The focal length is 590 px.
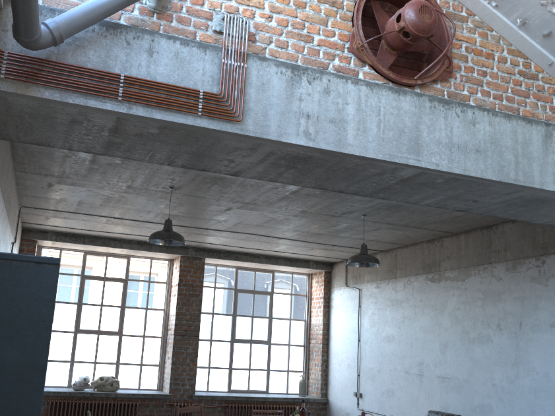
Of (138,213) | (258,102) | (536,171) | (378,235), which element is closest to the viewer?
(258,102)

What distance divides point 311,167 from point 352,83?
792mm

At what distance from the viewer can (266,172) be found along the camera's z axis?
5.31 meters

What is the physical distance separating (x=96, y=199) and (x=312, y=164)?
4.74 meters

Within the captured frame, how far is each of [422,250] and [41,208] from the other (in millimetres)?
6599

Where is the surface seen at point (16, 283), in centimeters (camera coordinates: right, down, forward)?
(-141, 41, 311)

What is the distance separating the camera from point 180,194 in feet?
26.7

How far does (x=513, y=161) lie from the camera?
536 centimetres

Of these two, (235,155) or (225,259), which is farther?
(225,259)

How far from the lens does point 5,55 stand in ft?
12.5

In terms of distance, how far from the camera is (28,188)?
8.21m

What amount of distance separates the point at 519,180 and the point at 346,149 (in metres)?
1.76

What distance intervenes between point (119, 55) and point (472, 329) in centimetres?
710

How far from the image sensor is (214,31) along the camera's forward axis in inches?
181

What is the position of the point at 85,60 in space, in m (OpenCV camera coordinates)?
(-1.34, -1.03, 4.05)

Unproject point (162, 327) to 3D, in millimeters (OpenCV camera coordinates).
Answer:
(-2681, 2787, 13447)

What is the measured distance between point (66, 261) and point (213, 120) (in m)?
9.15

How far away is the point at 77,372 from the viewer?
1198 centimetres

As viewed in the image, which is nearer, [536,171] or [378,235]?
[536,171]

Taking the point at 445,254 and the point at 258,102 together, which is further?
the point at 445,254

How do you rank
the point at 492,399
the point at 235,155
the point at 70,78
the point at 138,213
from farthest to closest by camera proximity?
the point at 138,213
the point at 492,399
the point at 235,155
the point at 70,78

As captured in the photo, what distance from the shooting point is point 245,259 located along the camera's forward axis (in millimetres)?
12961

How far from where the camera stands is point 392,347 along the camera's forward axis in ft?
36.2
